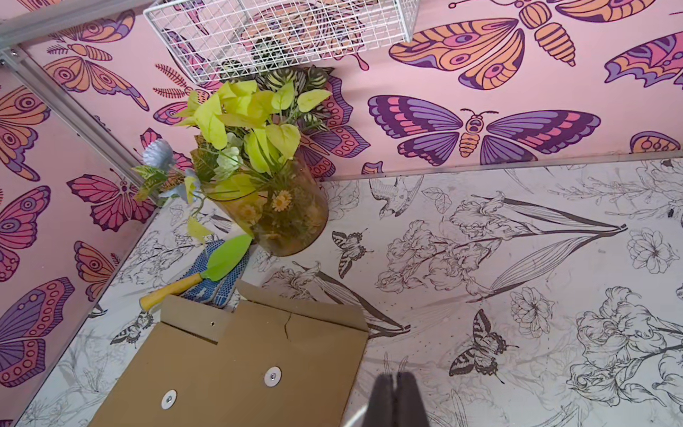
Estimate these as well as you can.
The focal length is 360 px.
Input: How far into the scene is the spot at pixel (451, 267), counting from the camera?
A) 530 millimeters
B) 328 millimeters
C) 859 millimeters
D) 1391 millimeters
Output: A
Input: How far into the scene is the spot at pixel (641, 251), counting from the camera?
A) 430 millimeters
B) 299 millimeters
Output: A
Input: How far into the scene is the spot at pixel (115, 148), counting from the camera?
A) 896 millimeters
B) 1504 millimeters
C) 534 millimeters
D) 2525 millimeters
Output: A
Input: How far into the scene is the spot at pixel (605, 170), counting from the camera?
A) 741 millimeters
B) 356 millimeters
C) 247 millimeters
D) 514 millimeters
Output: D
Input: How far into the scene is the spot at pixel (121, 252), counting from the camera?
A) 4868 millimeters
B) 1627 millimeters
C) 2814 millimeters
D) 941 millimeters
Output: D
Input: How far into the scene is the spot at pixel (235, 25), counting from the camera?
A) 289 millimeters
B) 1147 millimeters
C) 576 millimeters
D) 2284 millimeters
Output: C
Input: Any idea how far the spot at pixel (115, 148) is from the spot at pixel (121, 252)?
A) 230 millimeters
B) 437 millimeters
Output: A
